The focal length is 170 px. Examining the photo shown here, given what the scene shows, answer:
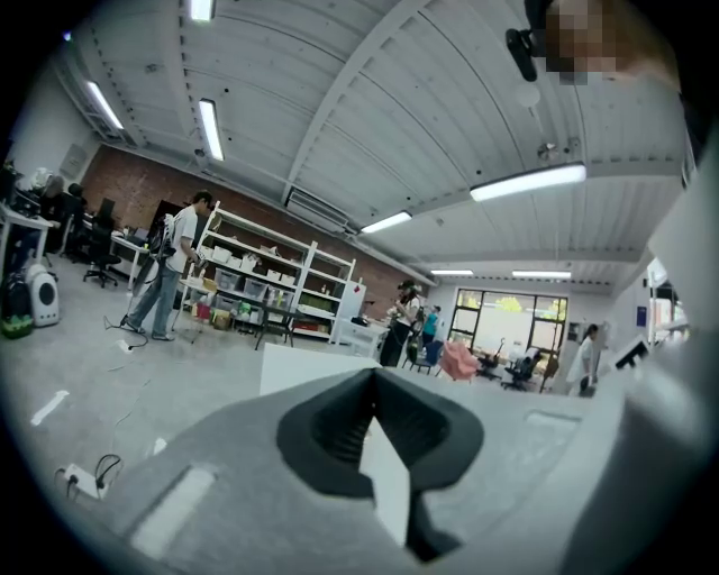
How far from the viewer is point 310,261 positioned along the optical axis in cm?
321.9

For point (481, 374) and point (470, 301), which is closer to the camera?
point (481, 374)

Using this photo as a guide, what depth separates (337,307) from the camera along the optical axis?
3.76 meters

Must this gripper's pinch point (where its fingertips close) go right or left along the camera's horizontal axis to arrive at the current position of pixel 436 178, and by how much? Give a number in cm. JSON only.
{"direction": "right", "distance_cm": 91.7}

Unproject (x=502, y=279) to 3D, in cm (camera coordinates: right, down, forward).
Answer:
(406.1, -23.6, 429.4)

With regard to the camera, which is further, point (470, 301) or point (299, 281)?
point (470, 301)

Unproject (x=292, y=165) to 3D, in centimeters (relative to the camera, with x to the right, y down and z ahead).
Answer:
(-112.1, -184.1, 213.4)

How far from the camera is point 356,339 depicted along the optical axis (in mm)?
2362

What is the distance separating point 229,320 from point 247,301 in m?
0.44

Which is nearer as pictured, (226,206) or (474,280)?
(226,206)

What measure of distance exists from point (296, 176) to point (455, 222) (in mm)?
2906

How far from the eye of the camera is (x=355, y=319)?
91.54 inches

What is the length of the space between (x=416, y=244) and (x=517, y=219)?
235.1 centimetres

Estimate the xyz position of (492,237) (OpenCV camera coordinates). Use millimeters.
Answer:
(2403, -947, 2752)

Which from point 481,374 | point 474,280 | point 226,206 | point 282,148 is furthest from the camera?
point 474,280

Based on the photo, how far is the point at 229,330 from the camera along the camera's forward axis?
2.29 m

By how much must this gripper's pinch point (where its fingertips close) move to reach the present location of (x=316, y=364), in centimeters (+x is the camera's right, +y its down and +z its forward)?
(-22.7, 28.4, 57.4)

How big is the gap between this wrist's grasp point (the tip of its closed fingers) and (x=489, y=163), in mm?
2369

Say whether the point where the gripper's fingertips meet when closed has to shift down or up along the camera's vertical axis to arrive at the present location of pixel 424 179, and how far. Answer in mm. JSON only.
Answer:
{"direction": "up", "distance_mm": 1534}

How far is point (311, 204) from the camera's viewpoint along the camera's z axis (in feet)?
10.19

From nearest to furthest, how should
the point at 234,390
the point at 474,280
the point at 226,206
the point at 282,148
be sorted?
the point at 234,390 → the point at 282,148 → the point at 226,206 → the point at 474,280

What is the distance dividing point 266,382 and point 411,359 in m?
2.23

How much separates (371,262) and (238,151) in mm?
3956

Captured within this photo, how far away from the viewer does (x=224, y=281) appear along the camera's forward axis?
2407 millimetres

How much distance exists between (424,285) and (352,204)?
3.69 m

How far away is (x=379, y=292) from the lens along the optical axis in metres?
4.97

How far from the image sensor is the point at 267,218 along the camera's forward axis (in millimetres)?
3262
